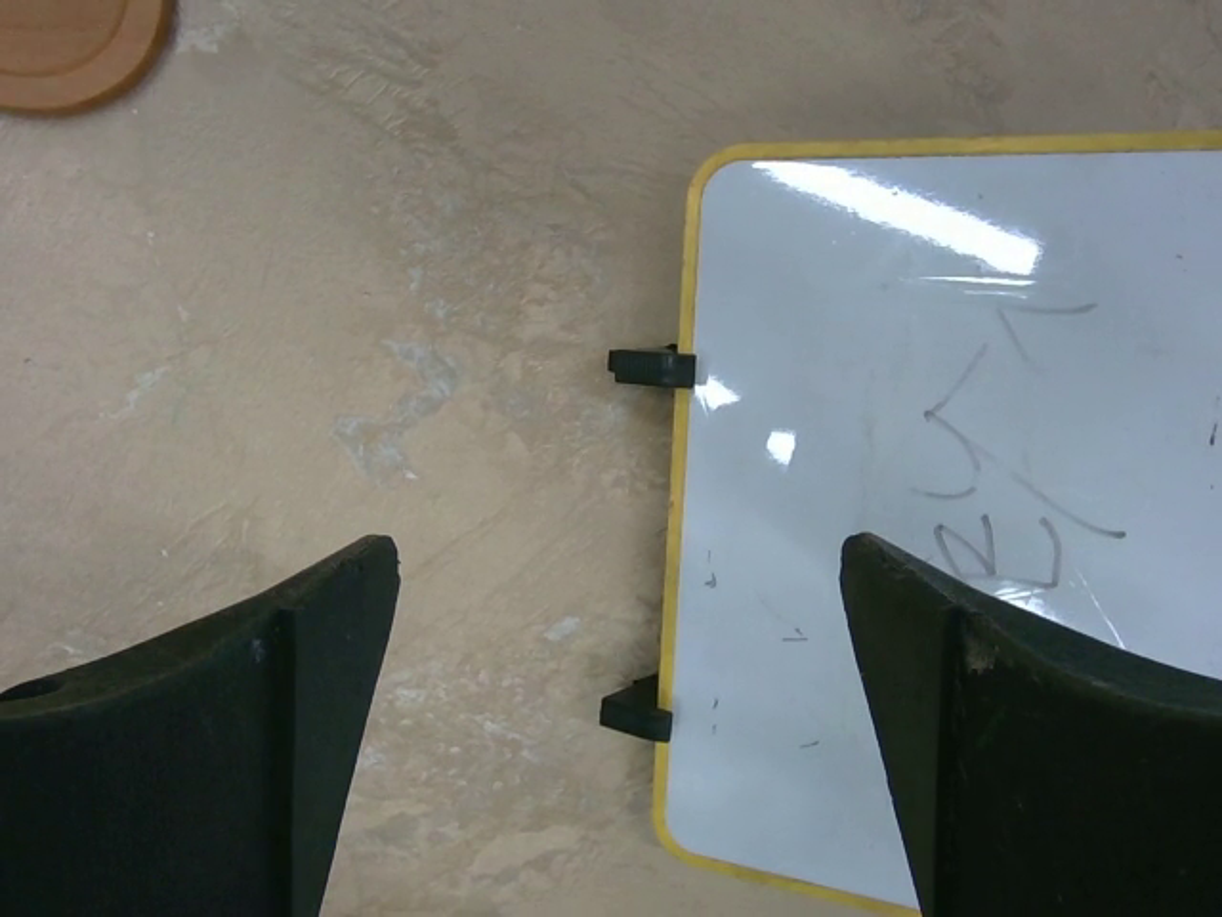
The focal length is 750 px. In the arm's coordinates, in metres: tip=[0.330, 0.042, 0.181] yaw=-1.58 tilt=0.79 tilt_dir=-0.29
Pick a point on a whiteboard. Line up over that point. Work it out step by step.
Whiteboard: pixel (961, 352)
Going straight down, the gripper lands at: (510, 452)
Error right in the image ≈ 0.149 m
Error up in the image ≈ 0.040 m
Image right, in the arm's axes = (cos(yaw), sin(yaw)) = (cos(-1.58), sin(-1.58)) = (-0.009, -1.000)
Image up, in the arm's axes = (-sin(yaw), cos(yaw)) = (1.000, -0.009)
Move = error right × image right + error up × image up = 0.149 × (-0.009, -1.000) + 0.040 × (1.000, -0.009) = (0.039, -0.149) m
Goal = tip + move = (0.330, 0.042) + (0.039, -0.149) = (0.369, -0.107) m
Distance to move = √(0.039² + (-0.149)²) = 0.154 m
Lined up before the move (within 0.02 m)? 0.154 ≥ 0.02, so no
